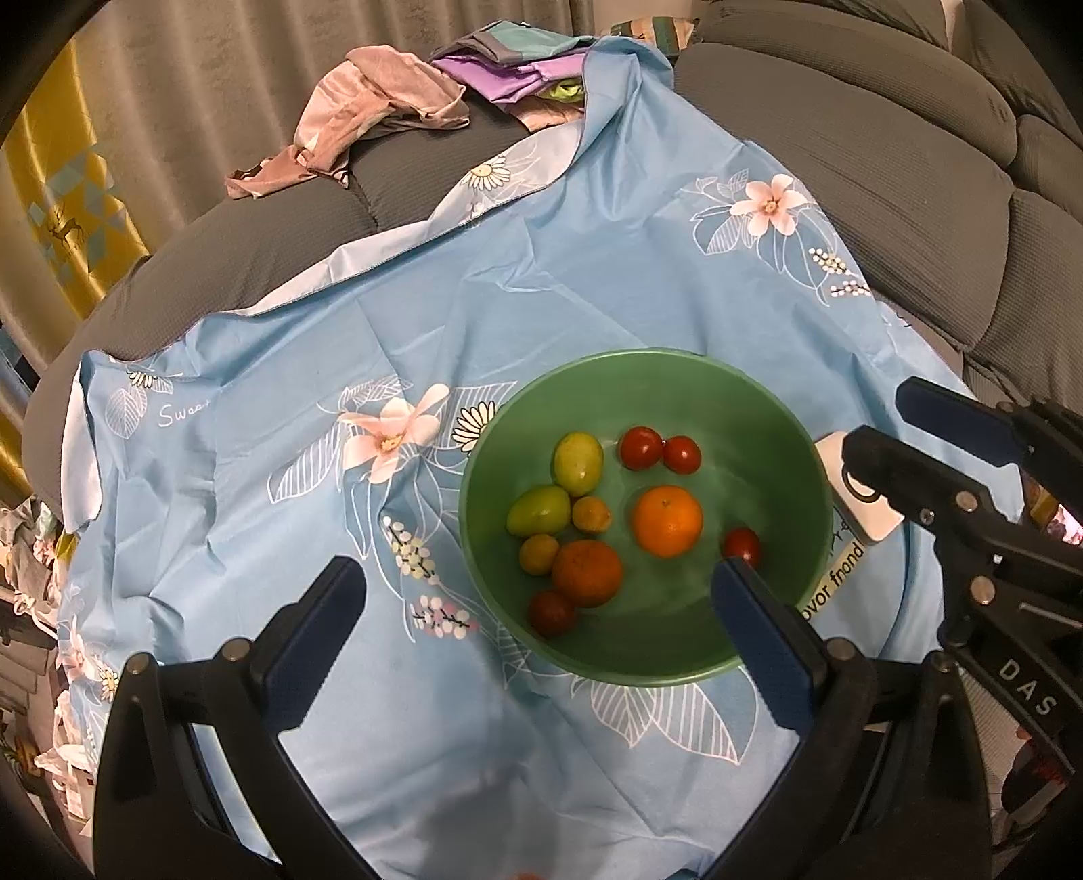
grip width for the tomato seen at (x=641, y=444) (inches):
1.2
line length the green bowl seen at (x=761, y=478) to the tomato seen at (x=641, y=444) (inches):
3.5
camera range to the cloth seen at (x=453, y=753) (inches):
7.4
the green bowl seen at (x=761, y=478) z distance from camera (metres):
0.253
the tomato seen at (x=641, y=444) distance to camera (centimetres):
28.7
